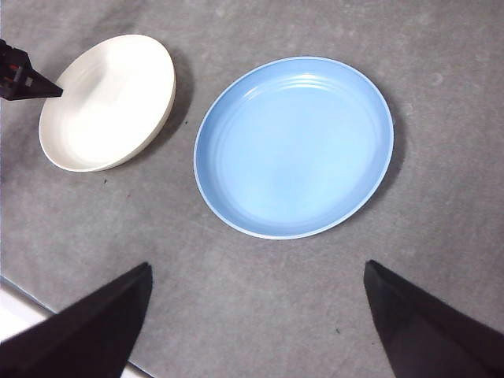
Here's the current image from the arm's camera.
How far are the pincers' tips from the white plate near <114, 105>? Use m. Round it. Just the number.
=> 0.42
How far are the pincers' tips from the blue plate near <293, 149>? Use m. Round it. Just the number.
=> 0.26
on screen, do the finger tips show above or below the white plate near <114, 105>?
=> below
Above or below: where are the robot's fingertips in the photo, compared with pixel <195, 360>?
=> above
